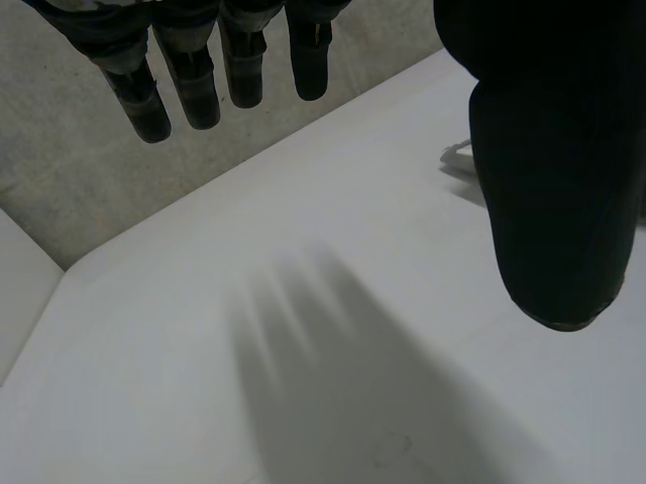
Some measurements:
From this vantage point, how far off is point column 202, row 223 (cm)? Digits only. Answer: 49
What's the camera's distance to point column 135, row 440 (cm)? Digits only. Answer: 23
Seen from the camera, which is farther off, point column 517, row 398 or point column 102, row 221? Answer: point column 102, row 221
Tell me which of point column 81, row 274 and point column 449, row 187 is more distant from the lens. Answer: point column 81, row 274
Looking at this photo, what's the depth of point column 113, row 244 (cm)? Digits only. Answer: 61
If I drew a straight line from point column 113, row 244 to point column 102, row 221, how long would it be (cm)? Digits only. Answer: 5
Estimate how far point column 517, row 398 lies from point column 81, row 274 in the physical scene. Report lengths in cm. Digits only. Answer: 58
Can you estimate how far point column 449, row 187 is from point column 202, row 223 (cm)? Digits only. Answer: 31
